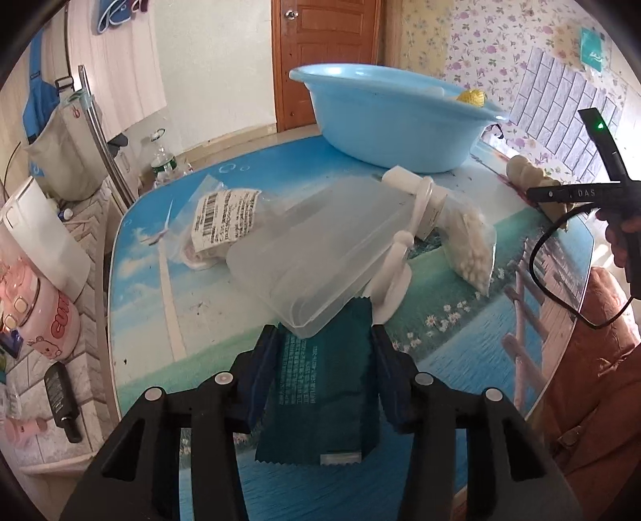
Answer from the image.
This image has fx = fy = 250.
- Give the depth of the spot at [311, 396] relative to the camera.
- 89 millimeters
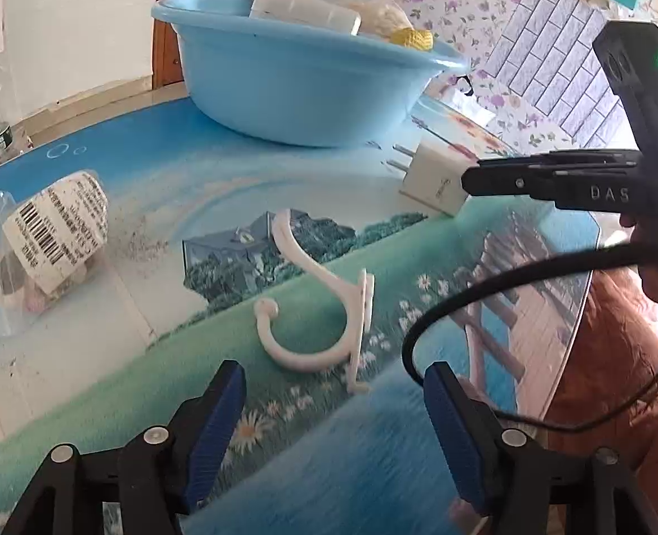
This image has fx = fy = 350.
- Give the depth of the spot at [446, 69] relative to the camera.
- 182 millimeters
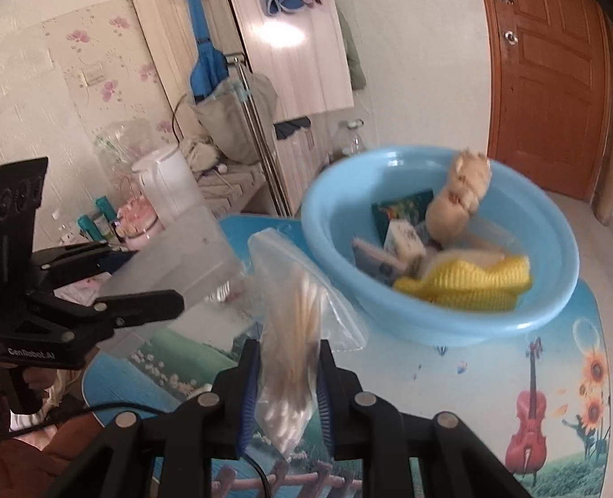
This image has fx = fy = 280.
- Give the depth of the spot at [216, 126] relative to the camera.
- 759 millimeters
